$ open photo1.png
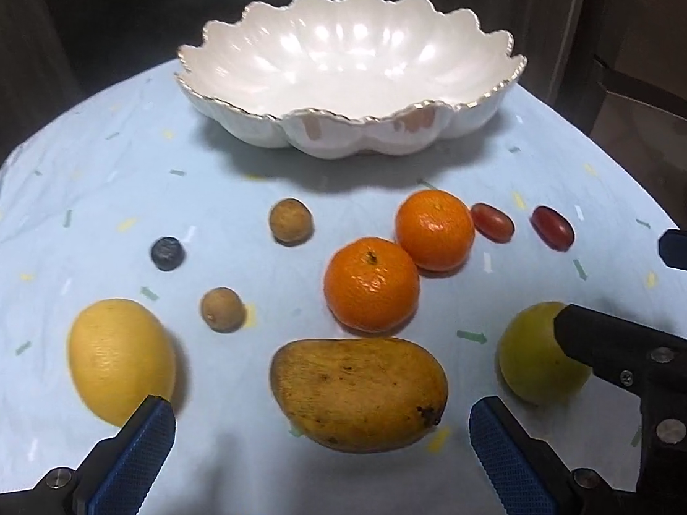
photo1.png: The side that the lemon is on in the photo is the left.
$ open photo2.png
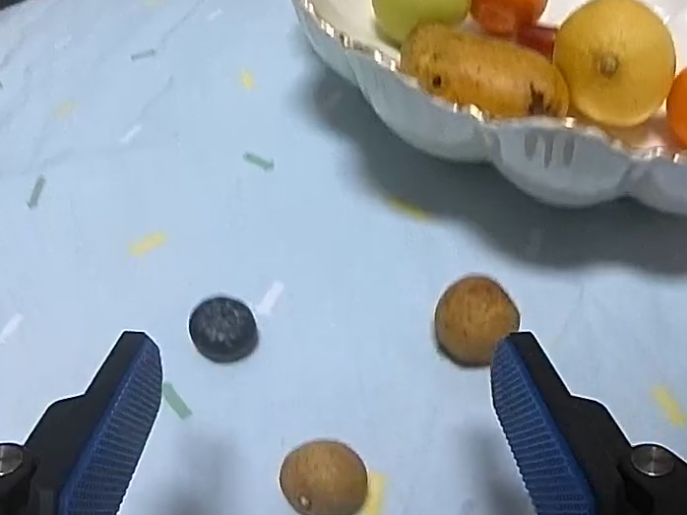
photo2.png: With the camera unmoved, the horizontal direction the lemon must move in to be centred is left.
